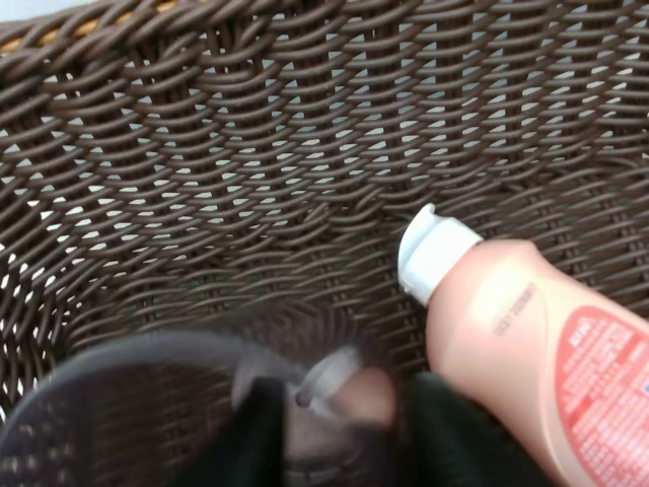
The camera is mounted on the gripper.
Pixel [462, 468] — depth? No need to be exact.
9 cm

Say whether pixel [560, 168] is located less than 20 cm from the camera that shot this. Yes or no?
no

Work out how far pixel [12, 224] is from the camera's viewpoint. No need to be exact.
22 cm

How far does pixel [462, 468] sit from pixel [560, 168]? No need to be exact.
21 cm

